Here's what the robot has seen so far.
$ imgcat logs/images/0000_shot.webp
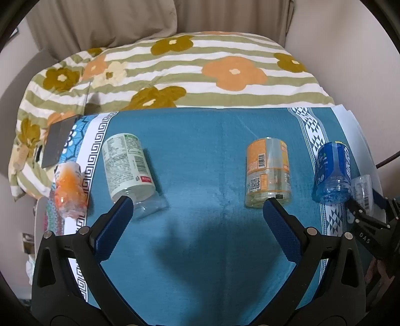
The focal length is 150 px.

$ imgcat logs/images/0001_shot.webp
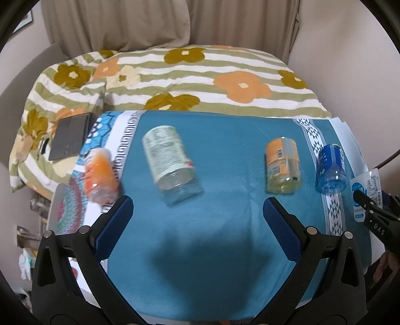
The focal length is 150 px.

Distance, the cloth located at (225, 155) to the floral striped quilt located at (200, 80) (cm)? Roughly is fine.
57
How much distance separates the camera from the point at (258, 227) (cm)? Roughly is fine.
21
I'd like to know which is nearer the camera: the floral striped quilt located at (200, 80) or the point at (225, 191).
point at (225, 191)
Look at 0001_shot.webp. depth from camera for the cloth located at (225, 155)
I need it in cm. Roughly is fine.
28
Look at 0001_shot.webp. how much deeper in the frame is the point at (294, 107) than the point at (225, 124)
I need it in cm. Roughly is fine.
29
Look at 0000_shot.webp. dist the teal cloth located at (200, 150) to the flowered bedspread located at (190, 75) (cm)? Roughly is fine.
51
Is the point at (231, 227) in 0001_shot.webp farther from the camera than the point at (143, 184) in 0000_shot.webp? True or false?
True.
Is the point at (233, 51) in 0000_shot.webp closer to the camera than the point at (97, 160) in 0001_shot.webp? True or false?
False.
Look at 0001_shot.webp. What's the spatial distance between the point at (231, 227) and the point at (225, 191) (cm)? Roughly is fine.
6
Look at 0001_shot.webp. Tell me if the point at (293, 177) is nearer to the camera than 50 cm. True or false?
True.
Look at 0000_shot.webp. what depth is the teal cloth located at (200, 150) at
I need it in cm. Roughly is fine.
24
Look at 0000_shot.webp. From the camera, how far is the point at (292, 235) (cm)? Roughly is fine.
6
